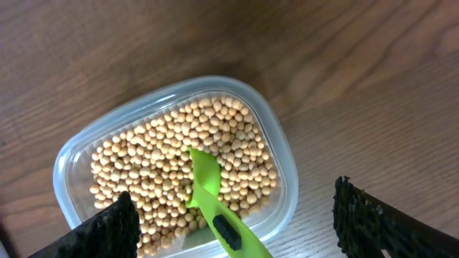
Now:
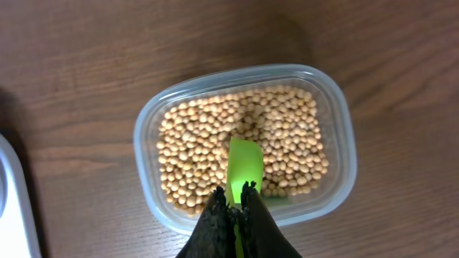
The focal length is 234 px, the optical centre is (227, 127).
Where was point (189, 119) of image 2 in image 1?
[117, 156]
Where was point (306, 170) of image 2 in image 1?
[256, 186]
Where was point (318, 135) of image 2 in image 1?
[261, 144]
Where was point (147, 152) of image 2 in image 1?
[76, 202]
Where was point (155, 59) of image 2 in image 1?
[88, 91]
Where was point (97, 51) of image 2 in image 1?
[31, 95]
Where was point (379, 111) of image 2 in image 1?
[339, 94]
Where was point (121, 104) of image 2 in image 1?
hidden
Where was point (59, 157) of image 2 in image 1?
[25, 208]
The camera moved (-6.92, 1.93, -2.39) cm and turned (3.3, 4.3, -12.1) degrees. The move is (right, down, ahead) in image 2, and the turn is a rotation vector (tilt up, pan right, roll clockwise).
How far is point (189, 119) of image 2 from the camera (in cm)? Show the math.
In image 1: (117, 156)
Lens distortion: small
Without the rotation = (117, 156) rotated by (-3.3, -4.3, 12.1) degrees = (89, 144)
Parallax in x = 89 - 189 = -100 px
Pixels from centre = 89 - 227 = -138 px
Depth = (focal length · move right - pixels from centre · move ahead) / parallax = (234 · (-6.92) - (-138) · (-2.39)) / (-100) = (-1619.28 - 329.82) / (-100) = -1949.1 / (-100) = 19.5 cm
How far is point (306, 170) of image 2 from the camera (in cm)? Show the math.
In image 1: (256, 186)
Lens distortion: small
Without the rotation = (256, 186) rotated by (-3.3, -4.3, 12.1) degrees = (224, 203)
Parallax in x = 224 - 306 = -82 px
Pixels from centre = 224 - 227 = -3 px
Depth = (focal length · move right - pixels from centre · move ahead) / parallax = (234 · (-6.92) - (-3) · (-2.39)) / (-82) = (-1619.28 - 7.17) / (-82) = -1626.45 / (-82) = 19.8 cm
